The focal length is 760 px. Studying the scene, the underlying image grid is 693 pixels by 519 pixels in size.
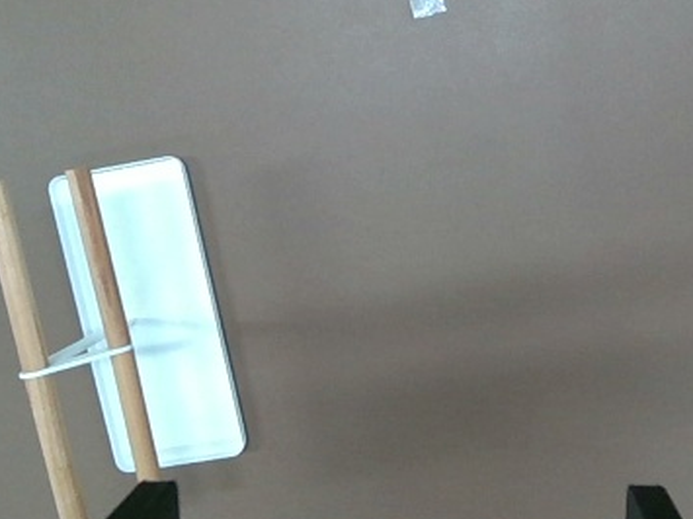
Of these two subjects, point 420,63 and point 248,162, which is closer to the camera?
point 420,63

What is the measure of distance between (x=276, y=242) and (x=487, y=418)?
21.2 centimetres

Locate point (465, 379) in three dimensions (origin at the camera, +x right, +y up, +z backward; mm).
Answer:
(93, -92, -584)

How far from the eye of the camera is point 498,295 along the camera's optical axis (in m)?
0.568

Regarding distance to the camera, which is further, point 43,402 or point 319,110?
point 319,110

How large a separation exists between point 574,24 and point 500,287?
0.202 meters

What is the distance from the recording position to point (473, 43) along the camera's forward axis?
537 millimetres

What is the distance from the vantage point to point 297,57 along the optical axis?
56.1 cm

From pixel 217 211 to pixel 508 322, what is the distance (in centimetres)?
23.7

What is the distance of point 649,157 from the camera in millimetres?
529

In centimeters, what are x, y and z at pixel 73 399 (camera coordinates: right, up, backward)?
(-21.5, -11.0, -64.6)

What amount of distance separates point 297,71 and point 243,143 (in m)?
0.068

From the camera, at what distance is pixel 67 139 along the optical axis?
1.982 ft

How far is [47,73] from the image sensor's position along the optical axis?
597 mm

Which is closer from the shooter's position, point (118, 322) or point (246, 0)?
point (118, 322)

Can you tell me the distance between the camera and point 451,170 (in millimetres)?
557

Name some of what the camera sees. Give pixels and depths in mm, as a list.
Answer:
- white tray (172, 322): 611 mm

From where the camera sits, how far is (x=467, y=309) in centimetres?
57.4
